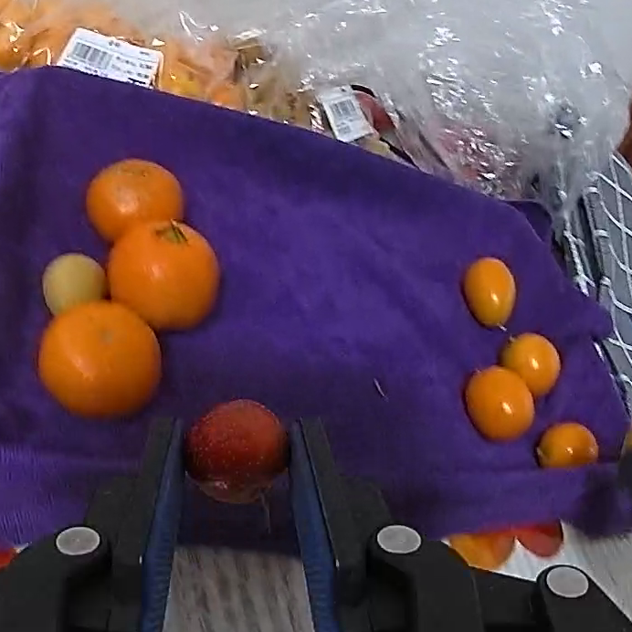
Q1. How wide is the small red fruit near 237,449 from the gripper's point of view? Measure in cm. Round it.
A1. 2 cm

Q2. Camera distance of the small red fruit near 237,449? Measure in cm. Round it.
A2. 11 cm

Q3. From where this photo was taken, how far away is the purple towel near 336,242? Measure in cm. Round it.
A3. 30 cm

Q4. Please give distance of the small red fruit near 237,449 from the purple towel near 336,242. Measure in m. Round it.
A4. 0.21 m

